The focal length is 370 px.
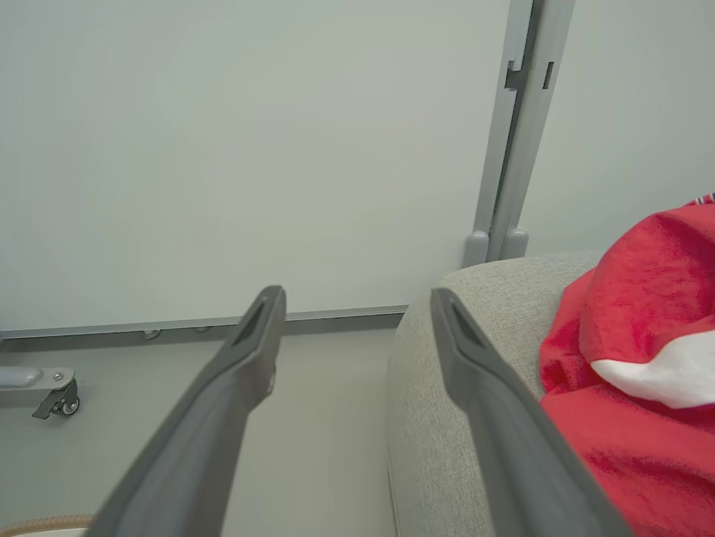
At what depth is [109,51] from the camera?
44.6 cm

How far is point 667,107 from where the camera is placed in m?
0.55

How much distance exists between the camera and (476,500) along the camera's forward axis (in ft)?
0.73

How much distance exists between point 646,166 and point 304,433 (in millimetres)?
716

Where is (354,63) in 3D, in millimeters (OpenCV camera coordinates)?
(-3, -277, 487)

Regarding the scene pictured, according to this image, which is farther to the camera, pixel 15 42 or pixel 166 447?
pixel 15 42

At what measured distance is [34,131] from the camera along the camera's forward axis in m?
0.49

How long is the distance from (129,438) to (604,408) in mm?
677

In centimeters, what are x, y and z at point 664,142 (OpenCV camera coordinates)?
(49.4, -20.2, 58.5)

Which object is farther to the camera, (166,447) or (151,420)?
(151,420)

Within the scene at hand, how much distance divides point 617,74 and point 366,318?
60.4cm

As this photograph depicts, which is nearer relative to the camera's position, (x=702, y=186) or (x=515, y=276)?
(x=515, y=276)

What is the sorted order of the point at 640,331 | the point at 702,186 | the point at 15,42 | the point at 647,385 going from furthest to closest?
the point at 702,186 > the point at 15,42 > the point at 640,331 > the point at 647,385

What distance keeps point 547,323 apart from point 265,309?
0.26 m

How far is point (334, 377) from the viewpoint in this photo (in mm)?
684

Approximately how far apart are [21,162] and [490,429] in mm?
713

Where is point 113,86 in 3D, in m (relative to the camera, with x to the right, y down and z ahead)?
(-0.329, -0.245, 0.470)

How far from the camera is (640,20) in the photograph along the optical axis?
1.586ft

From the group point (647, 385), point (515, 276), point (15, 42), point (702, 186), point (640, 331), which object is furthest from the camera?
point (702, 186)

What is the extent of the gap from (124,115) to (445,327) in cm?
57.7

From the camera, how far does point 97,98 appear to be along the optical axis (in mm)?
476

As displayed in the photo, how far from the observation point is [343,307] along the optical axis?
2.375ft

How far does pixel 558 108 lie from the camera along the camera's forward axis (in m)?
0.55
